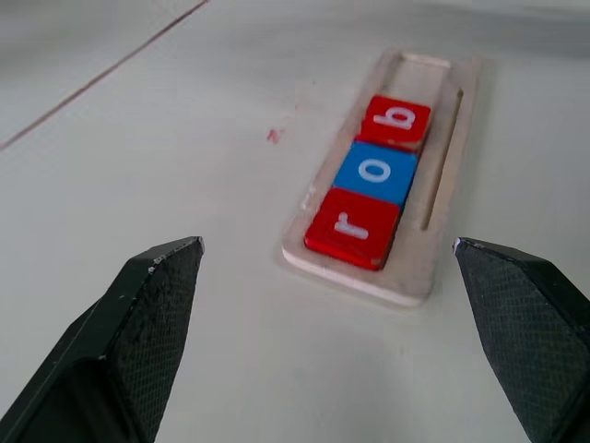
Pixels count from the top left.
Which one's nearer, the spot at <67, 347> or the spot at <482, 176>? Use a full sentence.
Between the spot at <67, 347> and the spot at <482, 176>, the one that comes first in depth is the spot at <67, 347>.

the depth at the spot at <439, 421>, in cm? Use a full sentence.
Seen from the camera, the spot at <439, 421> lies at a depth of 11.0 centimeters.

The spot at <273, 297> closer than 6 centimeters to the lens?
No

